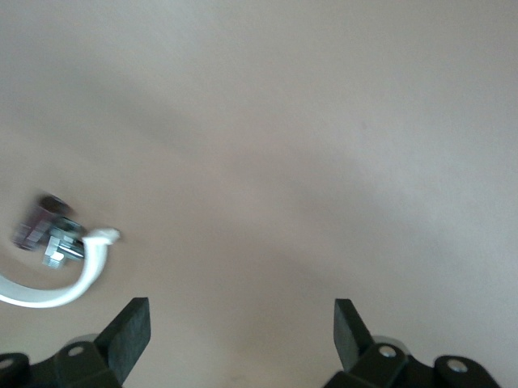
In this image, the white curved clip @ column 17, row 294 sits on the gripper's left.
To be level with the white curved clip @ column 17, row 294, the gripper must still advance 208 mm.
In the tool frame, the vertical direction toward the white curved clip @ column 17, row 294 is down.
